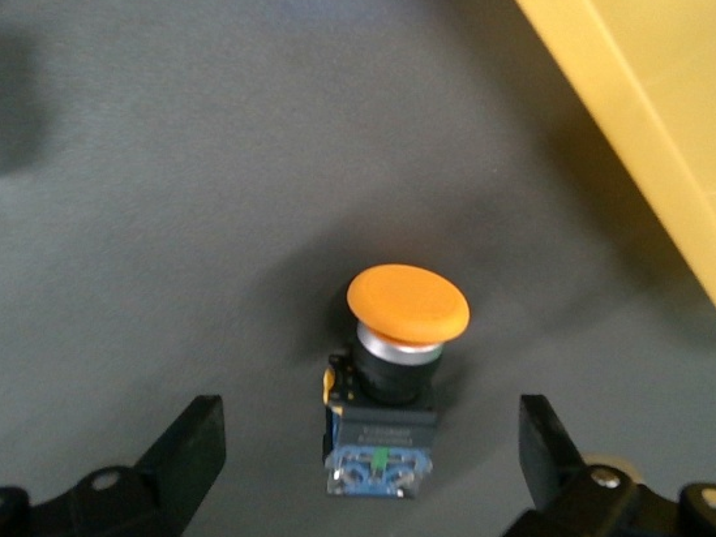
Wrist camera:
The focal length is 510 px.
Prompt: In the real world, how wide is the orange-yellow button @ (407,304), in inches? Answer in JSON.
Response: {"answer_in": 1.6}

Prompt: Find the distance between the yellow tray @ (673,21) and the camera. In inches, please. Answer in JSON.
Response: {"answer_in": 6.2}

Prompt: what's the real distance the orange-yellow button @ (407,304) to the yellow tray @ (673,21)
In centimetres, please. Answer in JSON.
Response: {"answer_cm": 12.2}

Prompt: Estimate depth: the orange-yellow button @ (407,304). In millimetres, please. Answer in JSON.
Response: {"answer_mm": 160}

